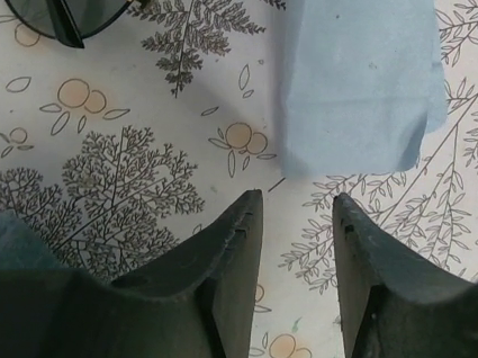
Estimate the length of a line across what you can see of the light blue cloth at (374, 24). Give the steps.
Physical span ≈ 5.8 cm
Edge pixels: (288, 24), (435, 24)
Apparent span = 435 − 288 = 147 px
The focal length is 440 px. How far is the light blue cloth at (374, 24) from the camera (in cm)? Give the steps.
Depth = focal length × physical span ÷ apparent span = 440 × 5.8 ÷ 147 = 17.4 cm
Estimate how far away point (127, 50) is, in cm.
15.5
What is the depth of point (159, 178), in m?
0.165
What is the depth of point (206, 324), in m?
0.081
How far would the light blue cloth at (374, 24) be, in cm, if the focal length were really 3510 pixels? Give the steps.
Depth = focal length × physical span ÷ apparent span = 3510 × 5.8 ÷ 147 = 138.5 cm
